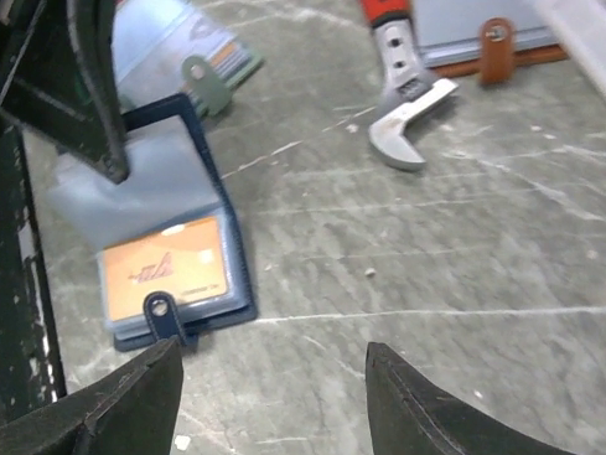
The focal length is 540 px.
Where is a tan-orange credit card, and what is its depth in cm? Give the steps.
Pixel: (170, 262)
Edges: (105, 283), (222, 254)
Span in pixels = sqrt((222 - 105)^2 + (283 - 254)^2) = 121 px
Actual span: about 8.5 cm
Distance = focal length * actual span / span in pixels = 540 * 8.5 / 121 = 37.9 cm
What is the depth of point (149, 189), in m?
0.342
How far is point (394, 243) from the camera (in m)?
0.349
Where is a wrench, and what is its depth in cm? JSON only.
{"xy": [414, 88], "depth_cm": 37.0}
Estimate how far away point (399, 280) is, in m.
0.340
